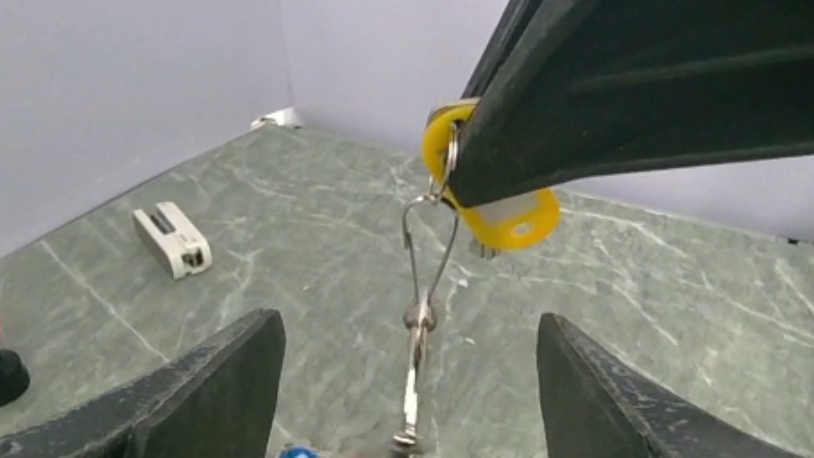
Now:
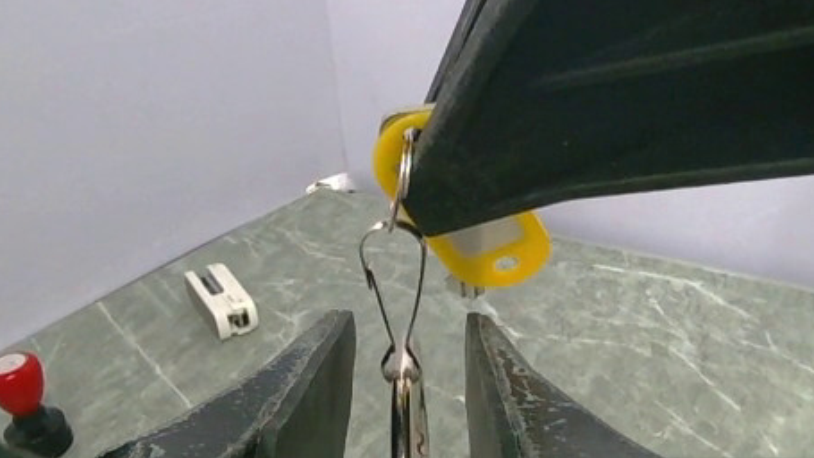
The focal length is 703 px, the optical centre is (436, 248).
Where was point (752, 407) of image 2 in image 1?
[688, 341]
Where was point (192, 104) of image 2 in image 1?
[133, 35]
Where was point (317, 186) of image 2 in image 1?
[262, 122]
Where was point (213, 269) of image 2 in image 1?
[163, 207]
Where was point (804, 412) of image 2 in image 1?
[734, 345]
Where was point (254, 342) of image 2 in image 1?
[209, 282]
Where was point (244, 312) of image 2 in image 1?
[197, 251]
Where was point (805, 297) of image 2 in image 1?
[738, 238]
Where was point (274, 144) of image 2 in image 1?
[219, 77]
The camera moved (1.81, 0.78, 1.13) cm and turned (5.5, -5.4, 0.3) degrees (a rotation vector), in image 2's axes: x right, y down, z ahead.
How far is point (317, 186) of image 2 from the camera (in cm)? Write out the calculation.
Same point in image 1: (262, 122)
Lens distortion: small
With the camera's turn undone = (262, 122) rotated by (-5.5, 5.4, -0.3) degrees = (332, 193)
Shift in x = 332 - 317 = 15 px
Pixels from centre = 332 - 436 = -104 px
Depth = (focal length * move right - pixels from centre * move ahead) / shift = (703 * 1.81 - (-104) * 1.13) / 15 = (1272.43 - (-117.52)) / 15 = 1389.95 / 15 = 92.7 cm
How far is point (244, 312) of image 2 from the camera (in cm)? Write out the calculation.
Same point in image 1: (197, 251)
Lens distortion: small
With the camera's turn undone = (197, 251) rotated by (-5.5, 5.4, -0.3) degrees = (268, 319)
Shift in x = 268 - 244 = 24 px
Pixels from centre = 268 - 436 = -168 px
Depth = (focal length * move right - pixels from centre * move ahead) / shift = (703 * 1.81 - (-168) * 1.13) / 24 = (1272.43 - (-189.84)) / 24 = 1462.27 / 24 = 60.9 cm
